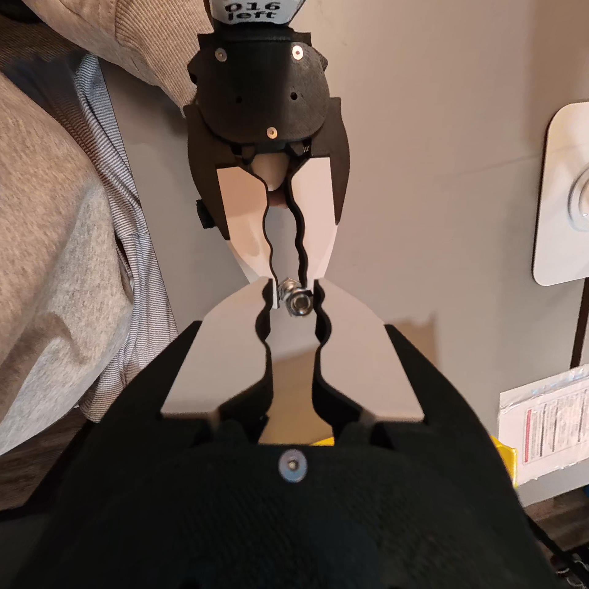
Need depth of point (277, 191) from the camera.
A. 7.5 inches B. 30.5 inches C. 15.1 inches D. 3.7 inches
A
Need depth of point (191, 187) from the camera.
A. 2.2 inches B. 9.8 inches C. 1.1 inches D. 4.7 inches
B
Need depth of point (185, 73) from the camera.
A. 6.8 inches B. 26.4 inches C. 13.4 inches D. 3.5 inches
A
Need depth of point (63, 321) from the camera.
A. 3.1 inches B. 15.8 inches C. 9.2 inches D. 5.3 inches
C
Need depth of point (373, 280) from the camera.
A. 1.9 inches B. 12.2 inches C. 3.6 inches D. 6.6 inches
B
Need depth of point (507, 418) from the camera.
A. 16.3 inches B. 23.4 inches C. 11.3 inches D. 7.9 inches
A
